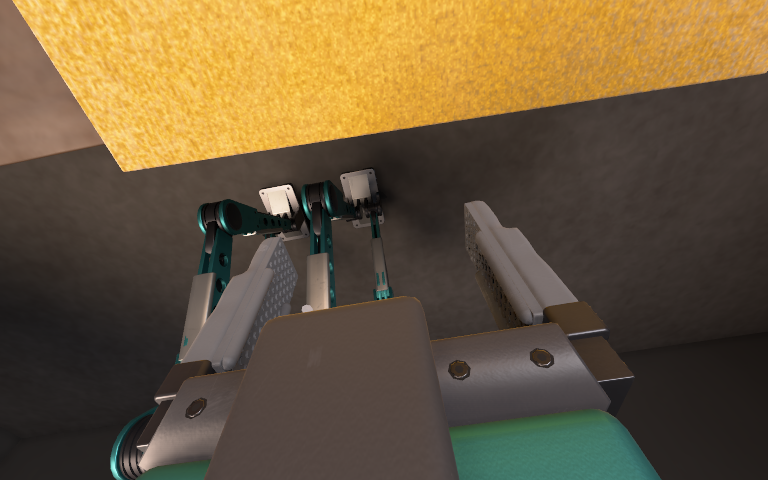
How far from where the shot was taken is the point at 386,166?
97.2 cm

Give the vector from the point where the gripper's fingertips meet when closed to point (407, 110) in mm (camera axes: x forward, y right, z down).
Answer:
(63, 22, -98)

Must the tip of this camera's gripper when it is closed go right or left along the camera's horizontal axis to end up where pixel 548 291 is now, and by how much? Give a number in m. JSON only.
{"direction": "right", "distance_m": 0.055}

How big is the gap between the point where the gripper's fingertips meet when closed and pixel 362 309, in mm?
104

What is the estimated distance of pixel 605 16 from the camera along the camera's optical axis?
0.195m

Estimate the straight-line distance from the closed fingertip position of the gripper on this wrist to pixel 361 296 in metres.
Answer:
1.153

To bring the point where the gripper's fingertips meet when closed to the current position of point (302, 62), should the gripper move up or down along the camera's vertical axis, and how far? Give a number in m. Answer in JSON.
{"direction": "up", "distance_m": 0.123}

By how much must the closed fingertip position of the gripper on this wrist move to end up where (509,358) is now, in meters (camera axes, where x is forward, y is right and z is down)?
(-0.094, 0.032, 0.025)

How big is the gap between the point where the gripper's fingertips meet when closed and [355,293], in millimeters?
1142

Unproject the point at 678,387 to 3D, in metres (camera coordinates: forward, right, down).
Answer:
(1.394, 1.394, 0.698)

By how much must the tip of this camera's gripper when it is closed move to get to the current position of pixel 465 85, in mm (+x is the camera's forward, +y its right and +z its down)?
(55, 64, -113)

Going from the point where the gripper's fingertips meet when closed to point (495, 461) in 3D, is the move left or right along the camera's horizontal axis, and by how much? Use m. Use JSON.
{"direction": "right", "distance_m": 0.023}

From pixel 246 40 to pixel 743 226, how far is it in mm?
1796

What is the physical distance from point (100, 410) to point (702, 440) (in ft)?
9.728

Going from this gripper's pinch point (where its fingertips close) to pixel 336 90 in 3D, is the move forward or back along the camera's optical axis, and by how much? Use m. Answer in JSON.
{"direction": "forward", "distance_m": 0.054}

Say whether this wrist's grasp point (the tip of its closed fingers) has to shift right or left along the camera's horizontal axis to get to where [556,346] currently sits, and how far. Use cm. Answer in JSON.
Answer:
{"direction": "right", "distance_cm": 4.2}

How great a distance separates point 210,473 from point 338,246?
111.0cm

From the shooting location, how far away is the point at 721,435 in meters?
1.221

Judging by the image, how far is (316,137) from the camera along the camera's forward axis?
0.751 feet

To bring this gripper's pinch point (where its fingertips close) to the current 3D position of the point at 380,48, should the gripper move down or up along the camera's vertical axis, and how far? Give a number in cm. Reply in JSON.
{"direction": "up", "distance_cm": 13.1}
